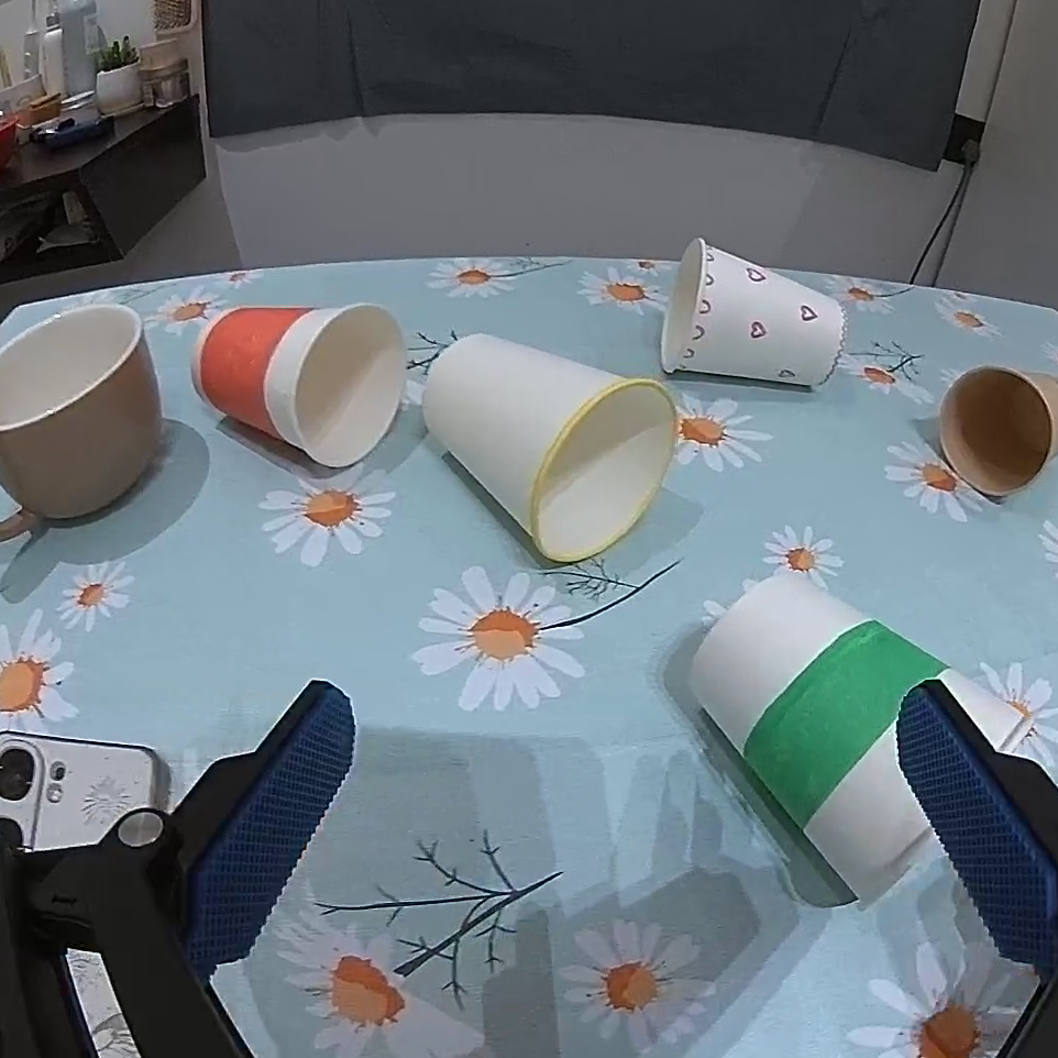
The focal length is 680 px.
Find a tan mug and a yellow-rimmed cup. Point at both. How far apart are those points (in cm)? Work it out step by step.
Tan mug: at (64, 409), depth ≈ 20.0 cm
Yellow-rimmed cup: at (498, 419), depth ≈ 25.0 cm
Difference in the image plane ≈ 17.5 cm
Depth difference = 25.0 − 20.0 = 5.0 cm
Distance = √(difference in the image plane² + depth difference²) = √(17.5² + 5.0²) = 18.2 cm
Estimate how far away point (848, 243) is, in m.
1.077
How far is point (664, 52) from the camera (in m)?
0.806
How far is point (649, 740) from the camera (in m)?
0.217
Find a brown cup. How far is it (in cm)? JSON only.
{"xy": [1005, 423], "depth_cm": 36.3}
